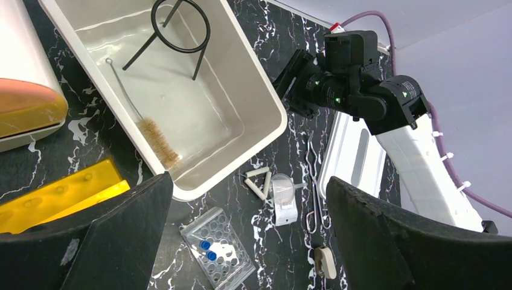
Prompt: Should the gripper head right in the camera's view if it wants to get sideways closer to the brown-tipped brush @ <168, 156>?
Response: no

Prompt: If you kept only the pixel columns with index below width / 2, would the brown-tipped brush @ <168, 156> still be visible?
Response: yes

